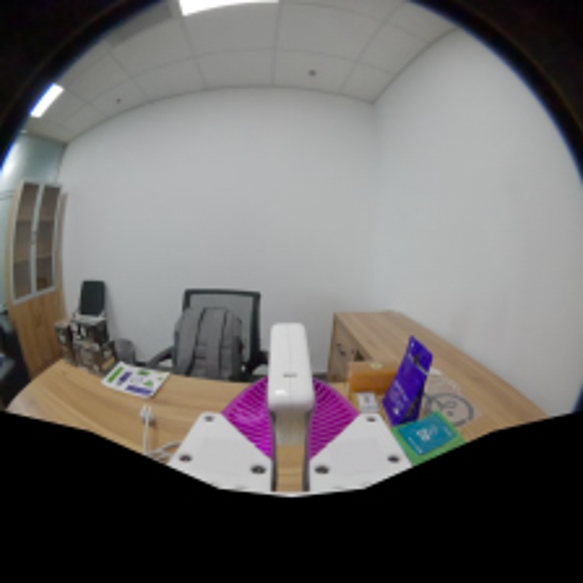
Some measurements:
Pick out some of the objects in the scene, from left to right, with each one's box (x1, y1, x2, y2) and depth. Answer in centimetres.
1. white charging cable: [141, 406, 180, 461]; 32.9 cm
2. black mesh office chair: [146, 289, 268, 383]; 113.0 cm
3. gray backpack: [174, 307, 242, 380]; 94.1 cm
4. brown cardboard box: [349, 362, 398, 396]; 52.9 cm
5. teal green booklet: [393, 411, 466, 466]; 32.3 cm

